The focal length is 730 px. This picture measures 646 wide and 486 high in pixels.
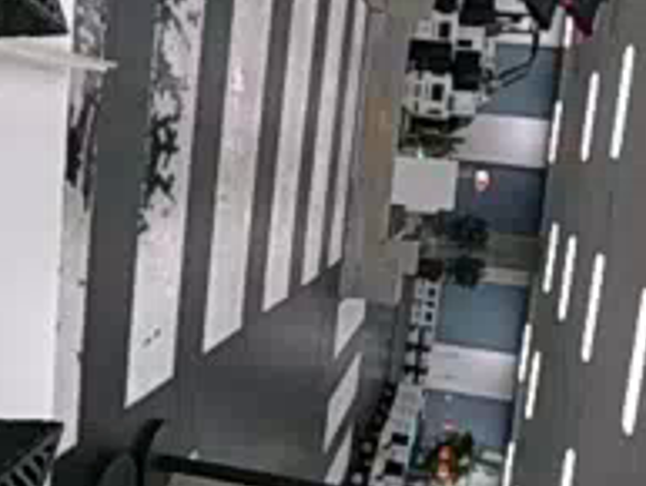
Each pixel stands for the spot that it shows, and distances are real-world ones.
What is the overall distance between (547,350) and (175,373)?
935.6 cm

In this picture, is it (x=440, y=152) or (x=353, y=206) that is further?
(x=440, y=152)

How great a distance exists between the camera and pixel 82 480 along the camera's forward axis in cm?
233.0

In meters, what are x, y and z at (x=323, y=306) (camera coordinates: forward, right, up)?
(6.056, -0.001, -0.526)

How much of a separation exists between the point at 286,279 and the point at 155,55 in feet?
7.814

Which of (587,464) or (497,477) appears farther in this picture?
(497,477)

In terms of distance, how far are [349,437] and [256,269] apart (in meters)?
5.412

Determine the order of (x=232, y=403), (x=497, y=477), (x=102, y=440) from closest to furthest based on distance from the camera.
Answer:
(x=102, y=440) → (x=232, y=403) → (x=497, y=477)

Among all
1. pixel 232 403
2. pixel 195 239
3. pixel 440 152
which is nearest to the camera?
pixel 195 239

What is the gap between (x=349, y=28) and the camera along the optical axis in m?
5.576

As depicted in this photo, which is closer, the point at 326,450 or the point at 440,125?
the point at 326,450

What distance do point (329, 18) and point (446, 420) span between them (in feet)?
36.834

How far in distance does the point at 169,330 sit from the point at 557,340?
8.706 m

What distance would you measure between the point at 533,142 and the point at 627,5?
5674mm

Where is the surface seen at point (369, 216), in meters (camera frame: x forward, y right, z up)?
(7.122, 0.458, 0.265)

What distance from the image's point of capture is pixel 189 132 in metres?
2.793

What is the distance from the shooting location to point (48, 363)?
63.0 cm

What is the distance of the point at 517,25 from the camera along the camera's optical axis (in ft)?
36.884

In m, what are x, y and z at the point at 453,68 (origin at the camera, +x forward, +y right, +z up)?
(9.410, 1.699, 2.274)

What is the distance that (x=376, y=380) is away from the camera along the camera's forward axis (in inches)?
445.70

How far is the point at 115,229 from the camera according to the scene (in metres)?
2.316

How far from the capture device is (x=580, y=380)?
28.172ft

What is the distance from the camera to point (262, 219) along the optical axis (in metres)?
3.937
